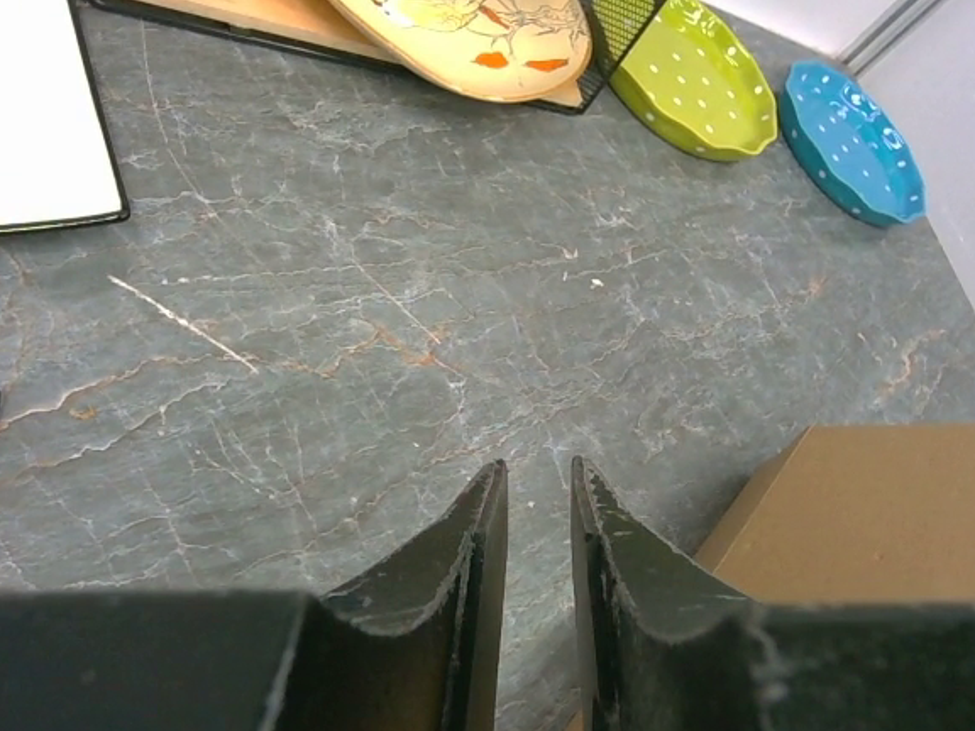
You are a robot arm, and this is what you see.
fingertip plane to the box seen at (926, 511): 0.060 metres
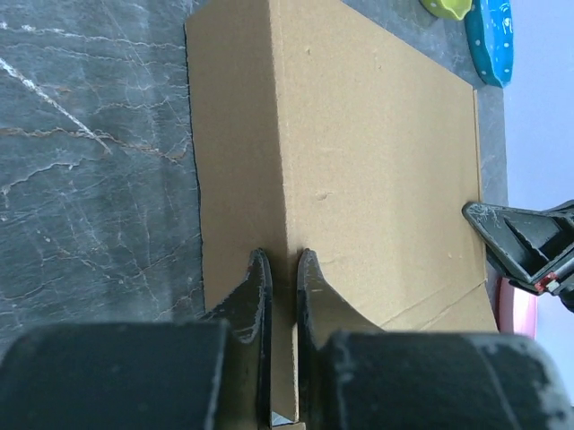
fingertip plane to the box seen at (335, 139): 0.051 metres
